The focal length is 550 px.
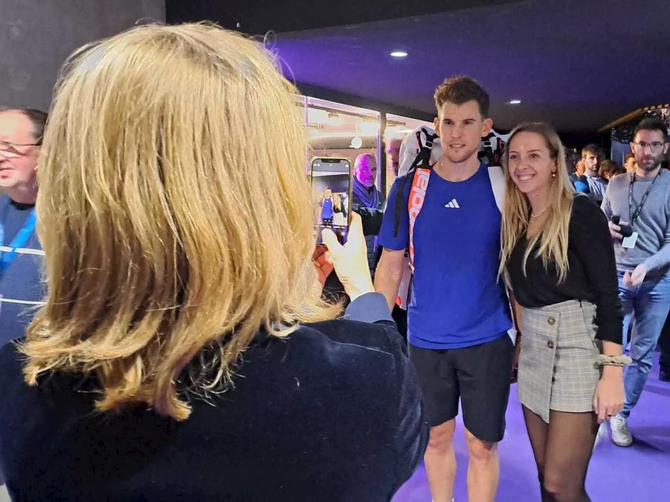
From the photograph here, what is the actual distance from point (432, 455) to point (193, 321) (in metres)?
1.72

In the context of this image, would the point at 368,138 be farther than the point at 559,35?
Yes

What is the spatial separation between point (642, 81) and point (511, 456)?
4.35 meters

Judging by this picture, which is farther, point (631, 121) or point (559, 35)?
point (631, 121)

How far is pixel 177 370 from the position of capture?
518mm

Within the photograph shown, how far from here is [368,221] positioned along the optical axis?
1.42 m

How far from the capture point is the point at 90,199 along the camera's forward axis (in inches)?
19.9

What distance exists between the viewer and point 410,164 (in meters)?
2.09

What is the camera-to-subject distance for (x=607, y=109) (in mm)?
7371

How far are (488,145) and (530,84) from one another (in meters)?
3.89

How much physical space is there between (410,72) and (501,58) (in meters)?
0.78

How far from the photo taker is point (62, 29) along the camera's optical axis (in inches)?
106

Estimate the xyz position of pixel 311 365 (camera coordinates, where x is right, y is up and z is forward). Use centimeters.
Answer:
(-2, -11, 53)

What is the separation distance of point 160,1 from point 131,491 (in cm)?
322

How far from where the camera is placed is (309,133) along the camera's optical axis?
63cm

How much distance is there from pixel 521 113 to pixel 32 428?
25.8ft

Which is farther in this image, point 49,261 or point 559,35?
point 559,35

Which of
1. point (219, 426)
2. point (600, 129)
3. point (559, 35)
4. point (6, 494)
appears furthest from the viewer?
point (600, 129)

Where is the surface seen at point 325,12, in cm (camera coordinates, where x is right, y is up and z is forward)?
(-5, 119, 274)

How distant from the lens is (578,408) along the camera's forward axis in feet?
5.23

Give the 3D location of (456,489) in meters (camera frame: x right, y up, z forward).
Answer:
(0.51, -1.01, 2.31)

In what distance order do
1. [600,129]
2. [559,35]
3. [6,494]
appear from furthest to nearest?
[600,129] → [559,35] → [6,494]

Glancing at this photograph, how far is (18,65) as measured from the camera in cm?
252
